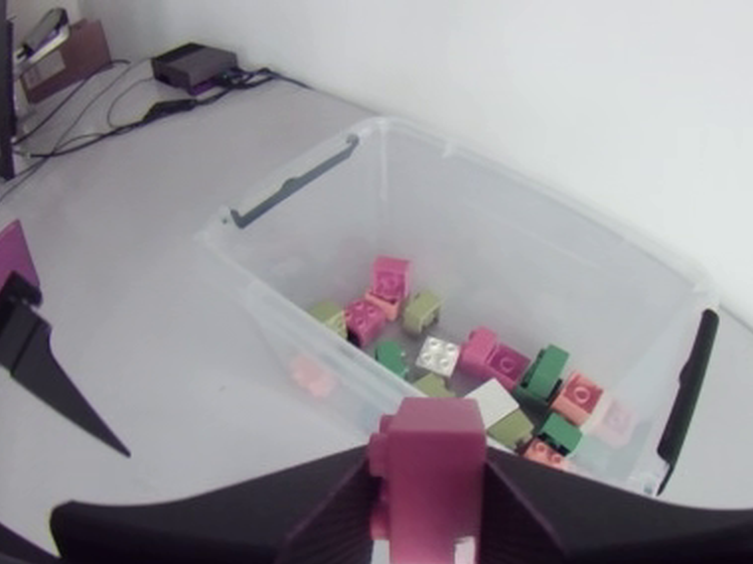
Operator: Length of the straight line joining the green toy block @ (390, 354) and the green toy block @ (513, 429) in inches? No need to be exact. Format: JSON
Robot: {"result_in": 5}
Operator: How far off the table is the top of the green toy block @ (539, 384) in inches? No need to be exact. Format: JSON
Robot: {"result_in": 2}
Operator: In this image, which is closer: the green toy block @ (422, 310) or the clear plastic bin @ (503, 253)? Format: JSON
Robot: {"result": "clear plastic bin"}
